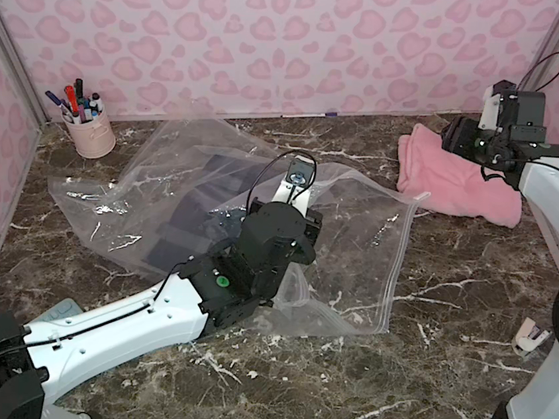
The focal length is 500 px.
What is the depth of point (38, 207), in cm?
107.7
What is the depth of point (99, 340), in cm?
46.6
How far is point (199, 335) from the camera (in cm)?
55.4
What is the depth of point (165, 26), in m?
1.082
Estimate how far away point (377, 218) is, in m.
1.048
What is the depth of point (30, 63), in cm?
115.4
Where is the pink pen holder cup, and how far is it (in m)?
(97, 137), 1.104 m
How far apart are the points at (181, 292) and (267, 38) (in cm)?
70.6
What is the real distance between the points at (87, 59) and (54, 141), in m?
0.218
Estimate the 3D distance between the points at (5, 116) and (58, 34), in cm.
22.6
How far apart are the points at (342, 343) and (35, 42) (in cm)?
89.7
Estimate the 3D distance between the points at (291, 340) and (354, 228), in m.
0.275
